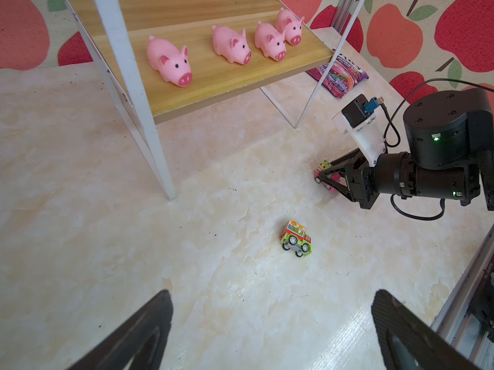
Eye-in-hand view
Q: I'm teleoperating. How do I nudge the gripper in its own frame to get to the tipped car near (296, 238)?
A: Move the gripper 0.037 m right, 0.127 m down and 0.183 m forward.
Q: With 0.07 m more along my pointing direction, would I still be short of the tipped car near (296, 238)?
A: yes
